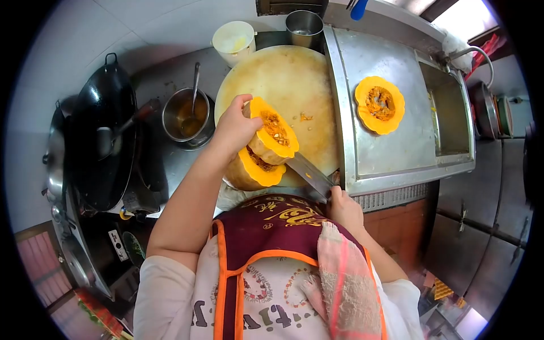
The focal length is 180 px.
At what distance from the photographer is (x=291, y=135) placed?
41.0 cm

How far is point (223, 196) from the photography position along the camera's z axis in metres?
0.490

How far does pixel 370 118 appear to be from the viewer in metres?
0.374

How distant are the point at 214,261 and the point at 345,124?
387 mm

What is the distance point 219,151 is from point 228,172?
0.085 m

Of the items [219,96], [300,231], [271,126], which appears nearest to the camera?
[300,231]

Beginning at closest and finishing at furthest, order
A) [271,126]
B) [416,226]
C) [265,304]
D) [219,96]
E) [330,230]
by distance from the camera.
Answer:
[265,304], [330,230], [271,126], [219,96], [416,226]

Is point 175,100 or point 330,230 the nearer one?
point 330,230

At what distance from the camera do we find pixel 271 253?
0.570 feet

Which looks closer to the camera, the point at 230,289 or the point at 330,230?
the point at 230,289

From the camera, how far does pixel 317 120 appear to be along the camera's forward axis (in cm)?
43.8

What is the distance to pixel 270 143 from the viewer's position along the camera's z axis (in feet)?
1.038

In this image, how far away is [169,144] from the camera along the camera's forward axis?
0.523 meters

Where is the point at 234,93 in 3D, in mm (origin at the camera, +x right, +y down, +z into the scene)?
(-98, -191, 434)

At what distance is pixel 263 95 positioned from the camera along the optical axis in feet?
1.428

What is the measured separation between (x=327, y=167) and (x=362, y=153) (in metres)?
0.102

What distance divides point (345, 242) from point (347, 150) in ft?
0.871

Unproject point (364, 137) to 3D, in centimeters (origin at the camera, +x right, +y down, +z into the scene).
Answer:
(24.0, -7.1, 40.2)

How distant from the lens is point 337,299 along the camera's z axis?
131 millimetres

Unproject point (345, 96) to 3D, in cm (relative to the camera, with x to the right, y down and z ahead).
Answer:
(18.1, -16.8, 37.8)

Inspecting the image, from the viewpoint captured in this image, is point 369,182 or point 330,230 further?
point 369,182

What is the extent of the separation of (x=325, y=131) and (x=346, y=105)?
0.092 metres

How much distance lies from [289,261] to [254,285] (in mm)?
54
